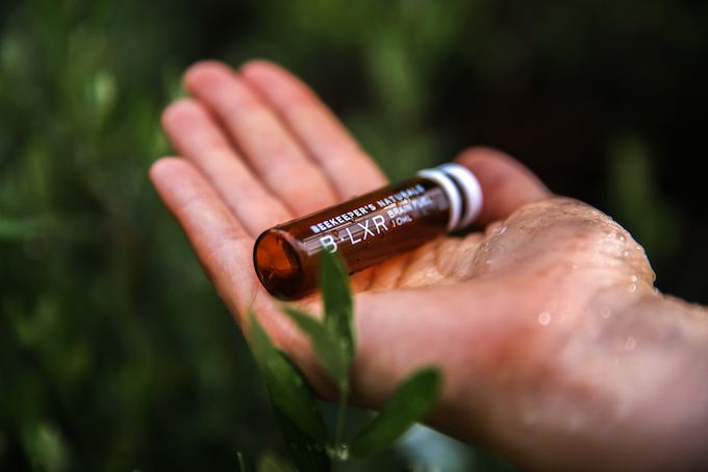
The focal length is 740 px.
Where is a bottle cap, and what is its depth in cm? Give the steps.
Position in the image: (457, 193)
Edges: (443, 165), (472, 221)
Size in pixels = sqrt((472 - 443)^2 + (221 - 165)^2) = 63 px
Actual size ≈ 2.0 cm
Distance from the camera = focal length * actual size / size in pixels = 740 * 2.0 / 63 = 23.5 cm
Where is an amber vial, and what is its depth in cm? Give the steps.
Position in the image: (368, 228)
Edges: (257, 270), (478, 187)
Size in pixels = sqrt((478 - 257)^2 + (270 - 187)^2) = 236 px
Actual size ≈ 6.6 cm
Distance from the camera = focal length * actual size / size in pixels = 740 * 6.6 / 236 = 20.7 cm
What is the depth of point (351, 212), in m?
0.20
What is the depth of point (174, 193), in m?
0.22
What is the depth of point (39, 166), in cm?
23.1
